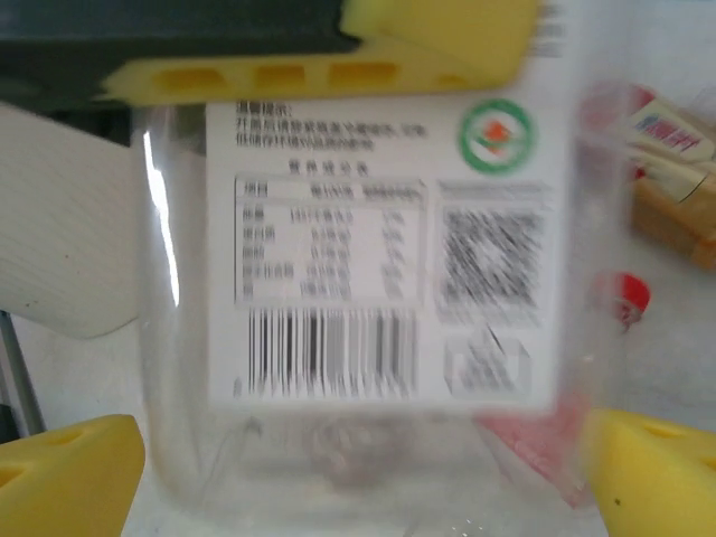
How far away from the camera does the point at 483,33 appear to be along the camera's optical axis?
0.059m

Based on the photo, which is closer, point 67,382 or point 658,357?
point 658,357

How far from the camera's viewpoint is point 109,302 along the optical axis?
423 millimetres

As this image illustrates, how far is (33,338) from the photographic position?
0.514 meters

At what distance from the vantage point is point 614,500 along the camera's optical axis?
8.3 cm

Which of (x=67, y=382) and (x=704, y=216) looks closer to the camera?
(x=704, y=216)

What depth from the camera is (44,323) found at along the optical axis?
0.426 metres

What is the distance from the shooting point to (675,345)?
0.259m

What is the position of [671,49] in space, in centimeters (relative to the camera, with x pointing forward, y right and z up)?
(38.7, 28.3, 19.6)

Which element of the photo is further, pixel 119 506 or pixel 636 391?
pixel 636 391

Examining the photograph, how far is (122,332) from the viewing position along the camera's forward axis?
1.491 ft

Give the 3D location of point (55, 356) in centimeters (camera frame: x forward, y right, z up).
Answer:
(47.8, -32.6, -9.5)

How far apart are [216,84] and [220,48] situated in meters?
0.013

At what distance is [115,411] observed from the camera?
399 millimetres

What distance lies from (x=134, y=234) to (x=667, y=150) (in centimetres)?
42.1

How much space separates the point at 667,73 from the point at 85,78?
1.521 ft

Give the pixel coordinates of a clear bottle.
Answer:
(369, 291)

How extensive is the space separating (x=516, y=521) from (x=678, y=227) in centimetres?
19.2
